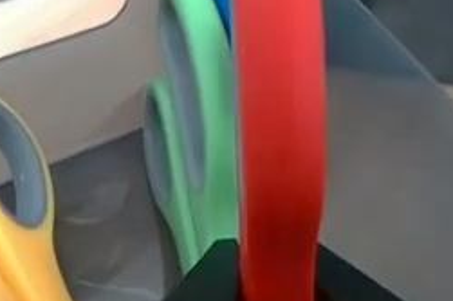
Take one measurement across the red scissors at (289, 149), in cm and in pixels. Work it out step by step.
Physical size ~ 1.0 cm
Edge pixels: (239, 152), (326, 148)
Size in pixels = sqrt((326 - 239)**2 + (152 - 148)**2) = 87 px
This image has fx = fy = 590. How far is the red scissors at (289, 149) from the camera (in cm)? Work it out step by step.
Depth = focal length * physical size / size in pixels = 590 * 1.0 / 87 = 6.8 cm
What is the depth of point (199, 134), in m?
0.138
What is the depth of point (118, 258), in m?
0.188
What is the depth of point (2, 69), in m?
0.163
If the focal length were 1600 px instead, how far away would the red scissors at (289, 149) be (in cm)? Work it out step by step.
Depth = focal length * physical size / size in pixels = 1600 * 1.0 / 87 = 18.4 cm
